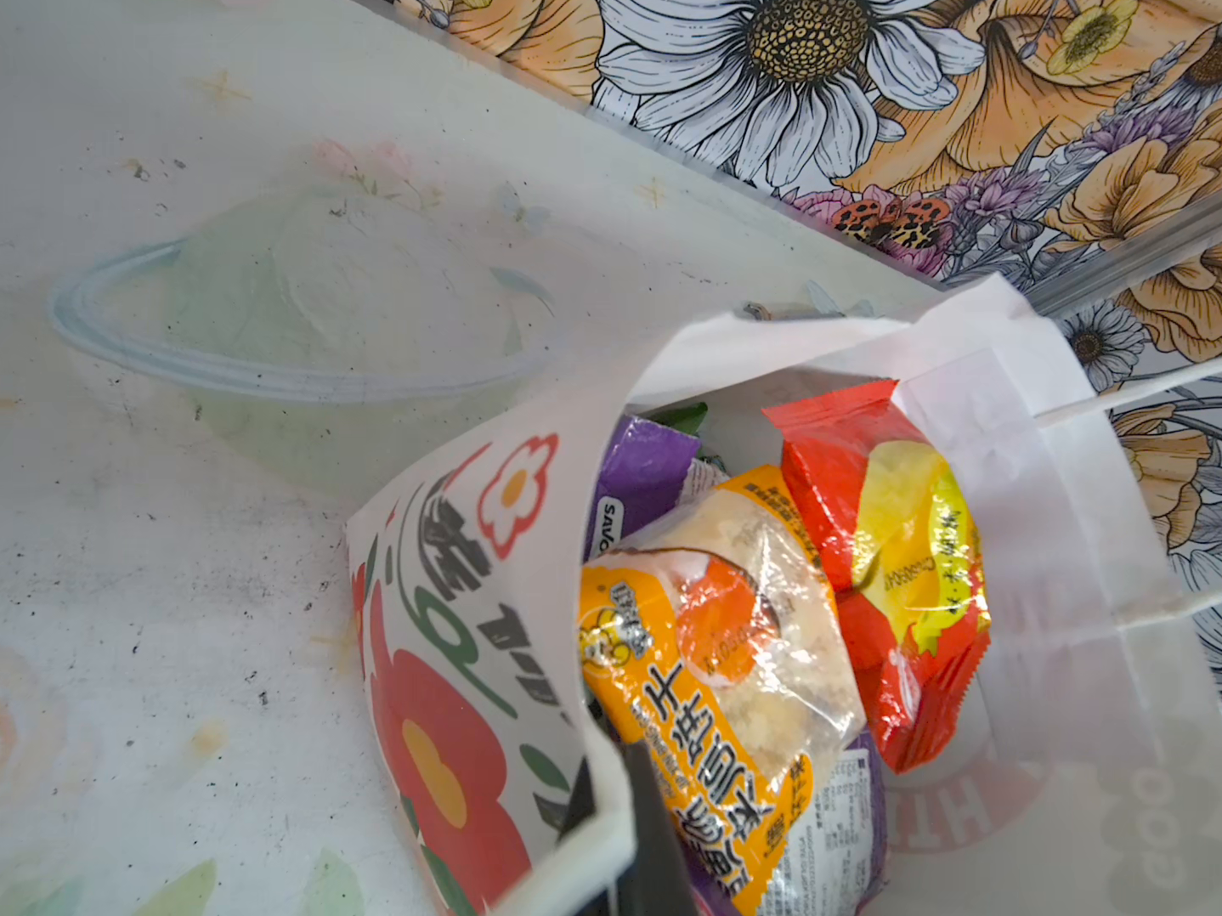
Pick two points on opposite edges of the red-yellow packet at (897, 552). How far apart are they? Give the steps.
True size ≈ 9.9 cm
Opposite edges: (842, 390), (956, 725)
Size in pixels = √((956 − 842)² + (725 − 390)²) = 354 px
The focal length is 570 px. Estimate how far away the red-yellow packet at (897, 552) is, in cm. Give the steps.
Distance from the camera = focal length × true size ÷ size in pixels = 570 × 9.9 ÷ 354 = 15.9 cm
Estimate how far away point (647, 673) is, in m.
0.12
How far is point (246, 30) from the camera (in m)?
0.38
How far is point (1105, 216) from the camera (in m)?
0.70
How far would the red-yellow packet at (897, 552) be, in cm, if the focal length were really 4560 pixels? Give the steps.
Distance from the camera = focal length × true size ÷ size in pixels = 4560 × 9.9 ÷ 354 = 127.5 cm
